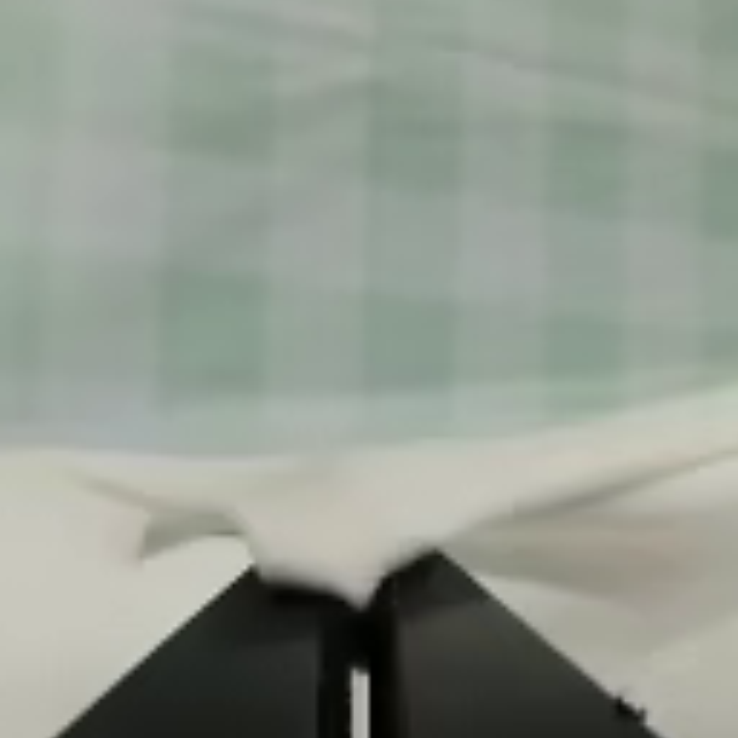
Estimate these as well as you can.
**What's the camera depth reading for point (x=429, y=175)?
A: 96.1 cm B: 50.7 cm**
B: 50.7 cm

**Does point (x=233, y=106) sit beyond the 30 cm mark from the camera?
A: Yes B: No**
A: Yes

**Give me the range from the camera to point (x=43, y=325).
A: 26.9 cm B: 16.4 cm C: 44.2 cm D: 10.0 cm**
C: 44.2 cm

